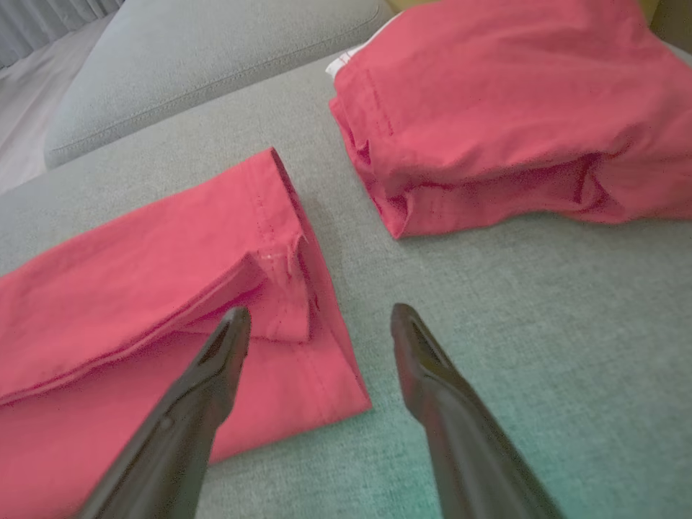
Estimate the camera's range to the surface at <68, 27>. Around 2756 millimeters.
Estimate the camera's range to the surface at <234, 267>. Around 130 millimeters.
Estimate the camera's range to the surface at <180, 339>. Around 144 millimeters.
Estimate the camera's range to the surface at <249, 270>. Around 132 millimeters.
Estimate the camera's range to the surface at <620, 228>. Around 153 millimeters.
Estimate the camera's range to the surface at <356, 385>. Around 124 millimeters.
